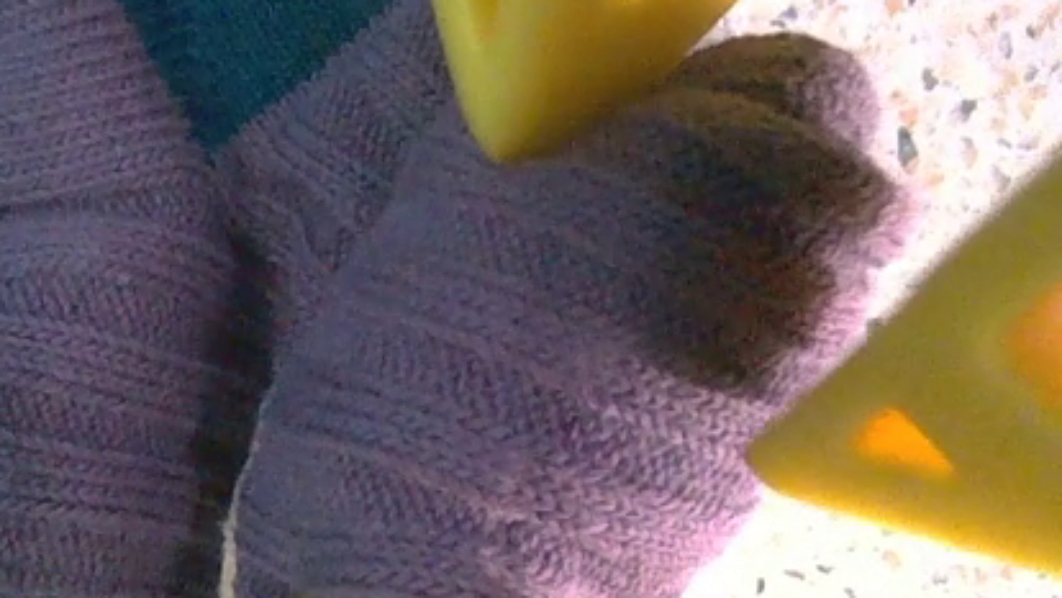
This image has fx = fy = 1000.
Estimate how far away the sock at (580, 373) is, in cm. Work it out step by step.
Physical size ≈ 3.6 cm
Opposite edges: (362, 236), (755, 484)
Size in the image = sqrt((755 - 362)^2 + (484 - 236)^2) = 465 px
Depth = focal length * physical size / size in the image = 1000 * 3.6 / 465 = 7.7 cm
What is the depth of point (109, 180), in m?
0.10
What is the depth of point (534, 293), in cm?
7.3
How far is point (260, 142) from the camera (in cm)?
10.0
